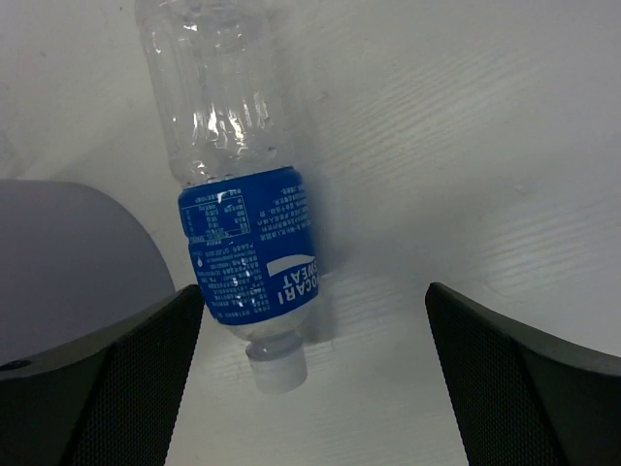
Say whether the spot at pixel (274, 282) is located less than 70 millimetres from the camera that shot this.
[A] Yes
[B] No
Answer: B
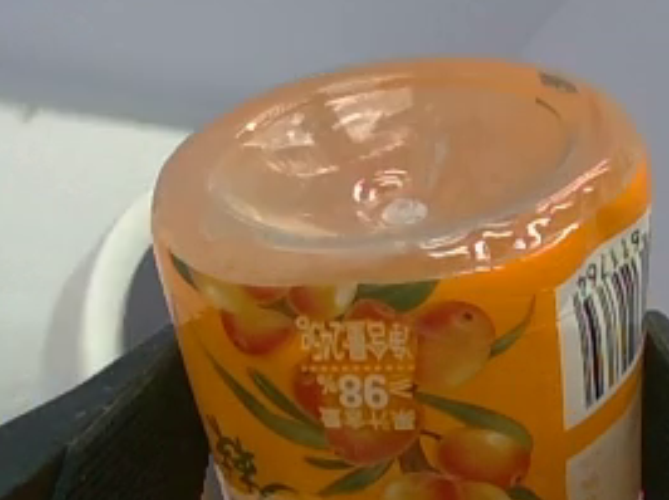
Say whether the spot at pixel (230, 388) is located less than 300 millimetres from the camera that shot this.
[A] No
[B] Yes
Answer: B
